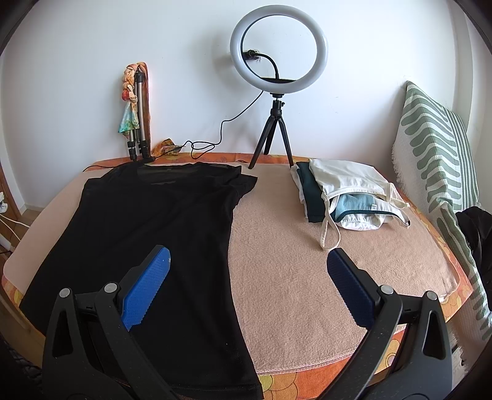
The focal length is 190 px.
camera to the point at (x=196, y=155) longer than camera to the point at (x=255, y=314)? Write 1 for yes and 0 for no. 1
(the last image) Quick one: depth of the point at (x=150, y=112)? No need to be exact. 553 mm.
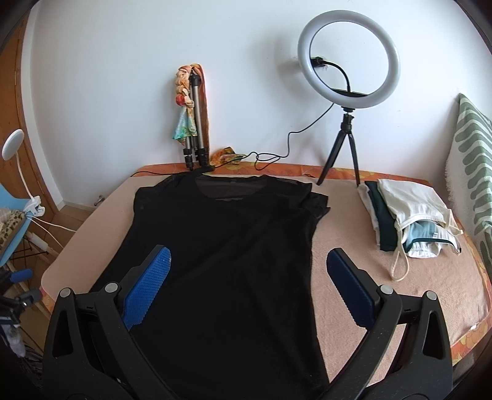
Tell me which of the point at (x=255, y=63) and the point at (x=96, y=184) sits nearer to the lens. The point at (x=255, y=63).
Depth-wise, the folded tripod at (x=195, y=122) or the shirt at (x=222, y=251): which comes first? The shirt.
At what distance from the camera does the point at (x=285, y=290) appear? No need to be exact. 254 mm.
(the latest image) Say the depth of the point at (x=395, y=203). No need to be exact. 314 mm.
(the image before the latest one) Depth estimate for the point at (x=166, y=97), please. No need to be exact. 533 mm.
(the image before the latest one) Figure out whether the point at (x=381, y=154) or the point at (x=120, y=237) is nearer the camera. The point at (x=120, y=237).
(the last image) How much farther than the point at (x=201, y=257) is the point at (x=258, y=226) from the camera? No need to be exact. 53 mm.
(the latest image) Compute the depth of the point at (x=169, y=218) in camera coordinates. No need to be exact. 406 mm.
